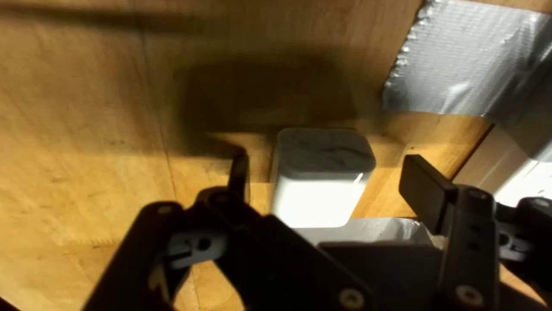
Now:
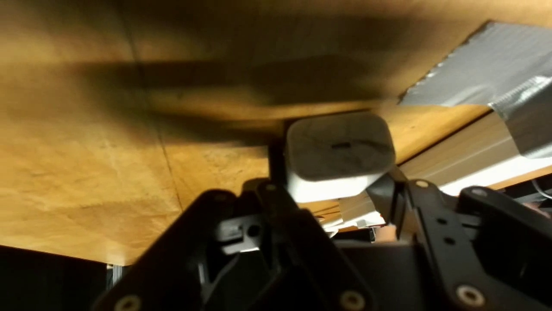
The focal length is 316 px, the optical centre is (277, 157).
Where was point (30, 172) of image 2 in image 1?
[51, 174]
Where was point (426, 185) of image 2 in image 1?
moved
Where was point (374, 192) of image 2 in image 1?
moved
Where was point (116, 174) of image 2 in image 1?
[124, 189]
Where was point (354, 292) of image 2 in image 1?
on the gripper
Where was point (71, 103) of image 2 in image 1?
[89, 76]
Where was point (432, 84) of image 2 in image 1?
[407, 78]
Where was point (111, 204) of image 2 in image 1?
hidden
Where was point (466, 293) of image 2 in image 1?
on the gripper
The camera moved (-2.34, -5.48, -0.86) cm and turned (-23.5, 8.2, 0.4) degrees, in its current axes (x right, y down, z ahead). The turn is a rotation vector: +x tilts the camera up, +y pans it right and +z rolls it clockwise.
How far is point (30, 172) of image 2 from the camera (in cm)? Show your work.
Match in image 1: (51, 174)
Lens distortion: small
Corrected for the turn = (51, 174) rotated by (23.5, -8.2, -0.4) degrees = (-46, 34)
Disparity in y = 34 - 172 = -138 px
Pixels from centre = 34 - 157 = -123 px
Depth = (focal length * move down - pixels from centre * move ahead) / disparity = (316 * (-5.48) - (-123) * (-0.86)) / (-138) = (-1731.68 - 105.78) / (-138) = -1837.46 / (-138) = 13.3 cm
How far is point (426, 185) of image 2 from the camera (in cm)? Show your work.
Match in image 1: it moved, so can't triangulate
Estimated depth ≈ 12.6 cm
